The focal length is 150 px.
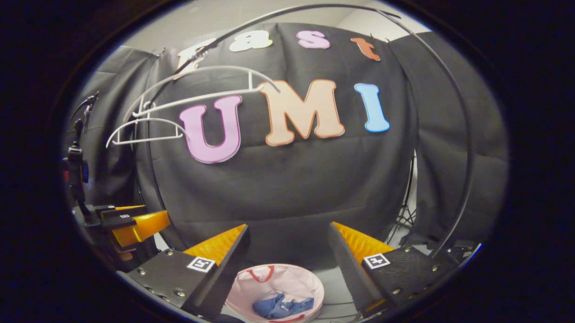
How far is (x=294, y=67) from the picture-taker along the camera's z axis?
0.57 m

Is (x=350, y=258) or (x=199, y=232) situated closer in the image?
(x=350, y=258)

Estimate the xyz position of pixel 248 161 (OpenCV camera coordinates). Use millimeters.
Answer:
(-153, 1, 571)

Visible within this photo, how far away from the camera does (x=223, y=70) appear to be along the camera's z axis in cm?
53.4

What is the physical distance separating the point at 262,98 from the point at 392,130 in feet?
2.16

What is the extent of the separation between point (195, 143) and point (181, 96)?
0.29 metres

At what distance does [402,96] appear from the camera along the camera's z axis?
610mm

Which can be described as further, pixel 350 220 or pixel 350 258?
pixel 350 220

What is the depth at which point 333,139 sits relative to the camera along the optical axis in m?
0.60

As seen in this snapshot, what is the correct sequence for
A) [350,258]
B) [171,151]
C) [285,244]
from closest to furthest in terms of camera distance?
[350,258] < [171,151] < [285,244]

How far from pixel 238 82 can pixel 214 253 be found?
0.68m

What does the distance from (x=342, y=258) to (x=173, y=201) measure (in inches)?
28.49

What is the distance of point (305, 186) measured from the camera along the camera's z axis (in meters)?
0.60

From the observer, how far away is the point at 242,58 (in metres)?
0.54

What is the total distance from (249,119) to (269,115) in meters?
0.08

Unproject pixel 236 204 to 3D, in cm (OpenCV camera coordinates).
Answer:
(-21.3, 20.6, 57.7)

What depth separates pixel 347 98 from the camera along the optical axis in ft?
1.96

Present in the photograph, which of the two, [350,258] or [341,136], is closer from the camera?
[350,258]

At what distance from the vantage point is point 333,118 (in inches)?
23.23

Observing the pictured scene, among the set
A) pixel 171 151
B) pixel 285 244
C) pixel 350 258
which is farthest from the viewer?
pixel 285 244

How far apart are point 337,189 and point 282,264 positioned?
56.3 cm

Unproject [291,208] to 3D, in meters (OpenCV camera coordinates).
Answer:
(0.018, 0.227, 0.604)

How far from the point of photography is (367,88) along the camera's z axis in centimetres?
60.1
